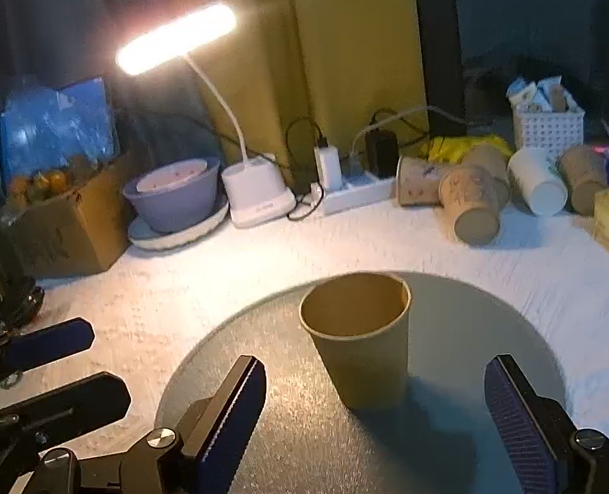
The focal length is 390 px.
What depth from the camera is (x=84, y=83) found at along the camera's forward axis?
0.593 meters

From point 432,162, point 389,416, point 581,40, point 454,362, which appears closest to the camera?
point 389,416

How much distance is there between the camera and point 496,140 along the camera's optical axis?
534 millimetres

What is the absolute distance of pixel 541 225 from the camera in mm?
408

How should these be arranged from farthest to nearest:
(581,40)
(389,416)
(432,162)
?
(581,40) → (432,162) → (389,416)

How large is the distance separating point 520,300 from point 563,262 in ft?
0.270

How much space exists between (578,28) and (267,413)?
808 mm

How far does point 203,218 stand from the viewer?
1.972ft

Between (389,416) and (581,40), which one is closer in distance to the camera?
(389,416)

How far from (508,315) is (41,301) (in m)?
0.595

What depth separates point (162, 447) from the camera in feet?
0.242

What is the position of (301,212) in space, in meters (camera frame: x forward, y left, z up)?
(0.596, 0.006, 0.053)

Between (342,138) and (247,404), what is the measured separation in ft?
1.775

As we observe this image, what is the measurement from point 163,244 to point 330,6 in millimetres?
419

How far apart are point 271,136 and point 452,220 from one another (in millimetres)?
323

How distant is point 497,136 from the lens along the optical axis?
554 millimetres

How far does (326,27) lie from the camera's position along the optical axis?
506 millimetres

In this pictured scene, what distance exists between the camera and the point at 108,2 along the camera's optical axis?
0.537m

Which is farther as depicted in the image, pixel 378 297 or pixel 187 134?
pixel 187 134

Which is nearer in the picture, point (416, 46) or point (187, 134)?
point (416, 46)

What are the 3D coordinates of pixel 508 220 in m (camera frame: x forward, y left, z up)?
(0.438, -0.251, 0.035)

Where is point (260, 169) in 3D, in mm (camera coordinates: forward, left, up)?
(603, 70, 121)

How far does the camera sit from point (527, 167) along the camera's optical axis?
1.420ft
